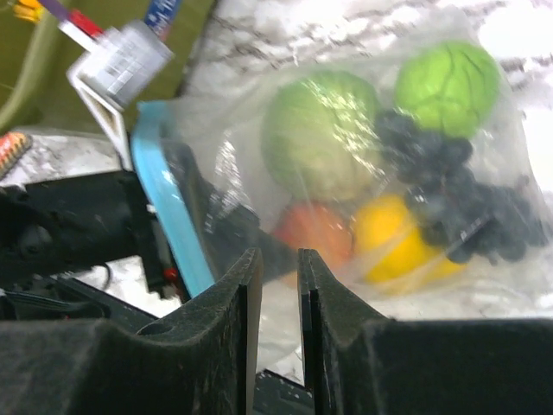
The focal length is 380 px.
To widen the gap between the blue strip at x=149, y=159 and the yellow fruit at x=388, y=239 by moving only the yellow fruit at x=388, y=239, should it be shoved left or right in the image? right
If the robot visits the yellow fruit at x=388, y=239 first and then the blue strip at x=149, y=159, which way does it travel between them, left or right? left
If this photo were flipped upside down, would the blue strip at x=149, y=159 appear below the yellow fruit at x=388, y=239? yes
